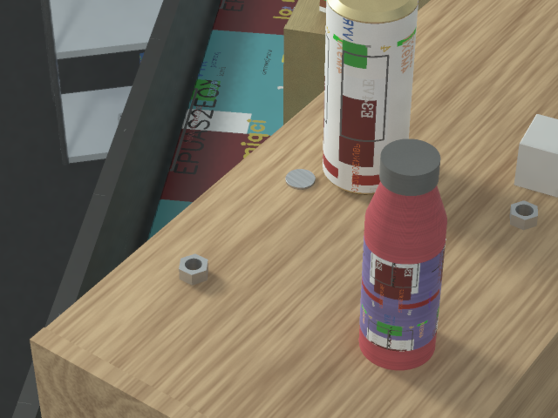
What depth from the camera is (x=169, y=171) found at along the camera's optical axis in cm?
173.9

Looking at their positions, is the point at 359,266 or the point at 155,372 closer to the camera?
the point at 155,372

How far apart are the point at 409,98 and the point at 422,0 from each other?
1.367ft

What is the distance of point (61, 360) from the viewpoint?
81.8 centimetres

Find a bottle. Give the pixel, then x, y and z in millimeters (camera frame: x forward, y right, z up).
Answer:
[403,258], at (755, 63, -25)

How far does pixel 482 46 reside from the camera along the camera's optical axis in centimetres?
104.9

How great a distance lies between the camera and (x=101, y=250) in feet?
4.866

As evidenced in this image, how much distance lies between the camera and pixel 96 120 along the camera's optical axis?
2.970m

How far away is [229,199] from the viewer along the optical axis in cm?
92.0

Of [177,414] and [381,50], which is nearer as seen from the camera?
[177,414]

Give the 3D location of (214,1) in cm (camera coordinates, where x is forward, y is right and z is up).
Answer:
(205.3, -9.0, 28.8)

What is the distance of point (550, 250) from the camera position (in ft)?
2.899

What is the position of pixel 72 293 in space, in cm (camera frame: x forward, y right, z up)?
(139.9, -19.5, -8.0)

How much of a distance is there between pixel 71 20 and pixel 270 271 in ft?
6.601

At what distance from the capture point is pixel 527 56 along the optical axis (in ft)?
3.413

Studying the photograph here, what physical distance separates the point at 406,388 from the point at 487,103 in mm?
271

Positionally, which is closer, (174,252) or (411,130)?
(174,252)

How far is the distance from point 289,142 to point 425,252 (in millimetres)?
230
